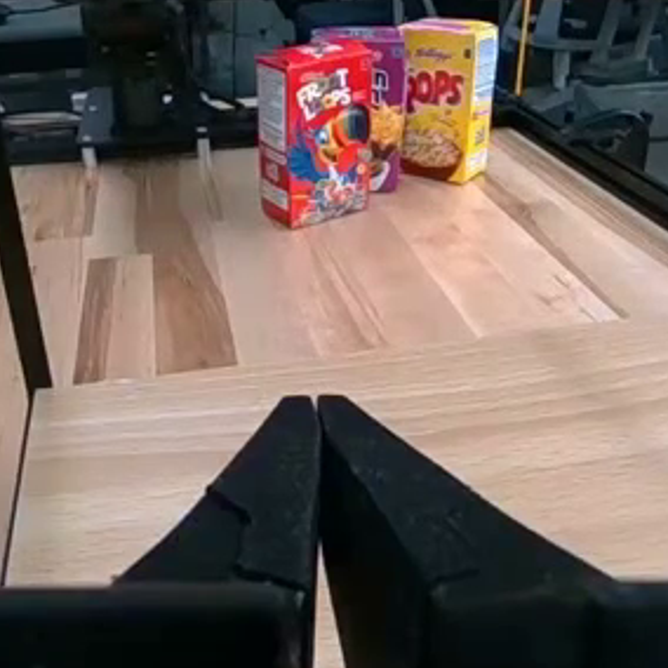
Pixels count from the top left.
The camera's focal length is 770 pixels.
Input: How wide must the gripper open to fit around the red box seen at (x=316, y=130)? Use metres. Return JSON.
Output: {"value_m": 0.086}
Input: So how long's the red box seen at (x=316, y=130)? Use metres. Return JSON.
Output: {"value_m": 0.129}
Input: what depth is the red box seen at (x=316, y=130) at
Use metres. Return JSON.
Output: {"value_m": 0.554}
